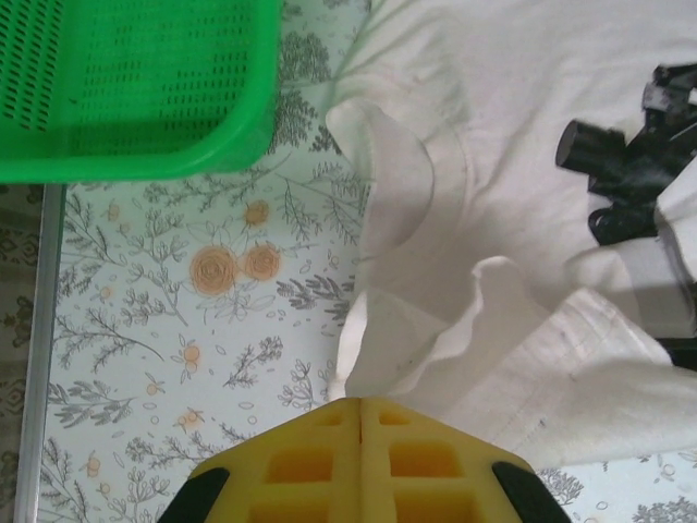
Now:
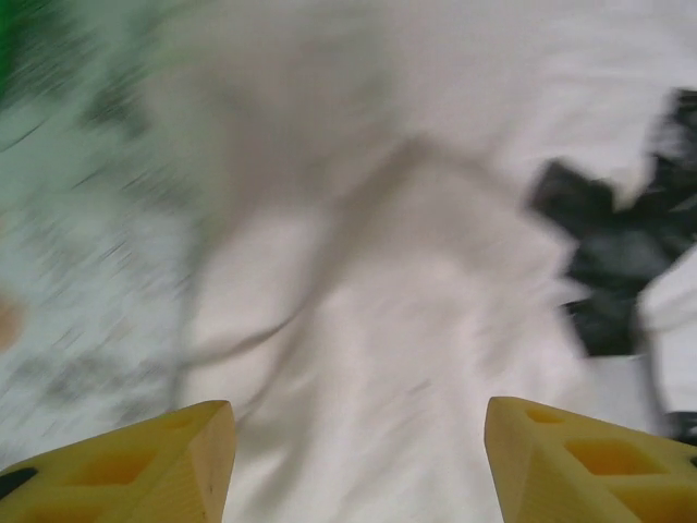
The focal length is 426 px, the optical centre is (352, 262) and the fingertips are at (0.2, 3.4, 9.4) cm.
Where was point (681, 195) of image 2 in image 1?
[675, 129]
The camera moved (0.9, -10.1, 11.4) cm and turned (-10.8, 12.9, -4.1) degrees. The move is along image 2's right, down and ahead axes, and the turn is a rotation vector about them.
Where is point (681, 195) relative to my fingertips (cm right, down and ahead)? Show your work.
Same point in image 1: (675, 129)
Lens distortion: small
With the camera's turn undone = (675, 129) rotated by (10.8, -12.9, 4.1) degrees = (570, 79)
Disparity in y = 79 − 195 = -116 px
Pixels from centre = 79 − 262 = -183 px
Depth = (focal length × move down − pixels from centre × move ahead) / disparity = (426 × (-10.1) − (-183) × 11.4) / (-116) = (-4302.6 − (-2086.2)) / (-116) = -2216.4 / (-116) = 19.1 cm
Right of the camera ≈ 15.0 cm
Down from the camera ≈ -3.0 cm
Offset = (right, down, depth) − fingertips = (15.0, -3.0, 19.1) − (0.2, 3.4, 9.4) = (14.8, -6.4, 9.7) cm
Between the fingers? no
